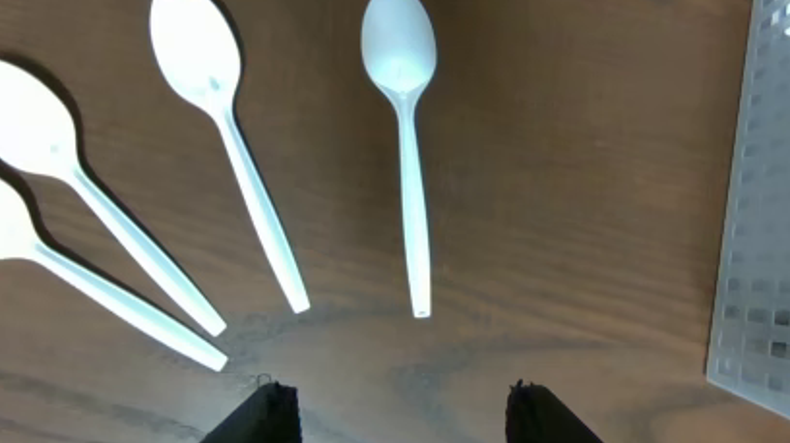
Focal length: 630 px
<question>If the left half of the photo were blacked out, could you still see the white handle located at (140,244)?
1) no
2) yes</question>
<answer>1</answer>
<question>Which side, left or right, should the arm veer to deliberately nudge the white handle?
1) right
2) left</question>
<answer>2</answer>
